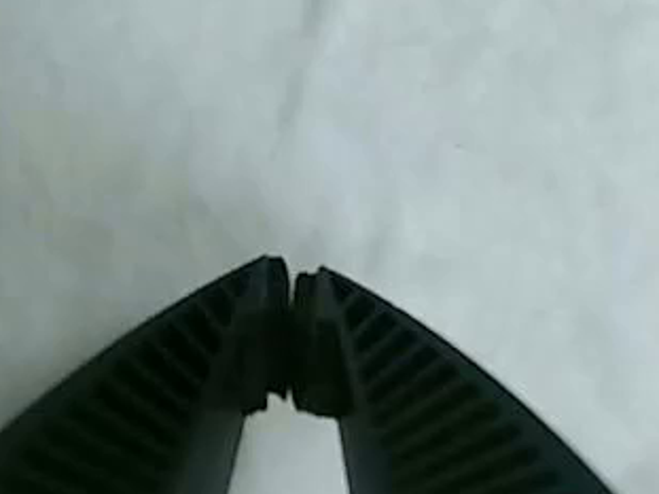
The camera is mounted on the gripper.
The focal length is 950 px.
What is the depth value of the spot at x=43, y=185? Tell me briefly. Roughly 143 mm.
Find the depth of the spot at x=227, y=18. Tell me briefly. 146 mm.
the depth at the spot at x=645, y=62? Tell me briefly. 148 mm or so.
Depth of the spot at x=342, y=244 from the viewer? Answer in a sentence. I'd say 144 mm.
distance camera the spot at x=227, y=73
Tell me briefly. Maybe 145 mm.
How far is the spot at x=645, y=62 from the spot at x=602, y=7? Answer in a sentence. I'd say 11 mm.
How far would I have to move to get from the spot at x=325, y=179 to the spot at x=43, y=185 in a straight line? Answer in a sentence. The distance is about 42 mm.
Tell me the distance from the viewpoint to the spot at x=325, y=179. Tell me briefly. 145 mm.
